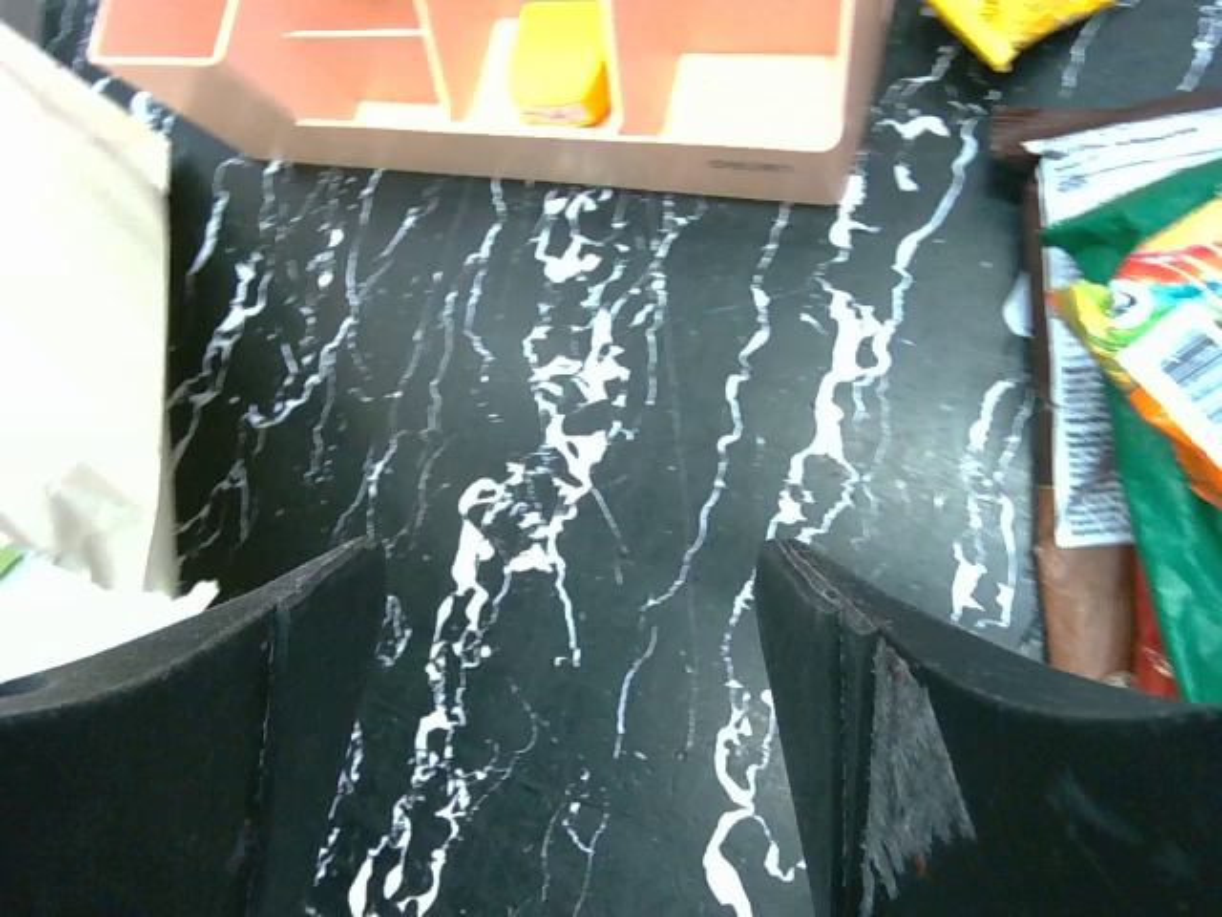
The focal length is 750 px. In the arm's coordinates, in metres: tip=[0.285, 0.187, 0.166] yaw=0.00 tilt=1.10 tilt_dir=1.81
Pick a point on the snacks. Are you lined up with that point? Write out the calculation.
Snacks: at (1146, 384)
Spot straight below the gripper: (746, 570)
Error right in the image ≈ 0.115 m
Error up in the image ≈ 0.038 m
Image right, in the arm's axes = (cos(yaw), sin(yaw)) = (cos(0.00), sin(0.00)) = (1.000, 0.000)
Image up, in the arm's axes = (-sin(yaw), cos(yaw)) = (0.000, 1.000)
Move = error right × image right + error up × image up = 0.115 × (1.000, 0.000) + 0.038 × (0.000, 1.000) = (0.115, 0.038) m
New position = tip + move = (0.285, 0.187) + (0.115, 0.038) = (0.400, 0.225) m
Length of the move = √(0.115² + 0.038²) = 0.121 m
Lined up (within 0.02 m)? 0.121 ≥ 0.02, so no
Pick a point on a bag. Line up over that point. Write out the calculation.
Bag: at (79, 346)
Spot straight below the gripper: (746, 570)
Error right in the image ≈ -0.234 m
Error up in the image ≈ 0.087 m
Image right, in the arm's axes = (cos(yaw), sin(yaw)) = (cos(0.00), sin(0.00)) = (1.000, 0.000)
Image up, in the arm's axes = (-sin(yaw), cos(yaw)) = (0.000, 1.000)
Move = error right × image right + error up × image up = -0.234 × (1.000, 0.000) + 0.087 × (0.000, 1.000) = (-0.234, 0.087) m
New position = tip + move = (0.285, 0.187) + (-0.234, 0.087) = (0.051, 0.274) m
Length of the move = √((-0.234)² + 0.087²) = 0.250 m
Lined up before the move (within 0.02 m)? 0.250 ≥ 0.02, so no
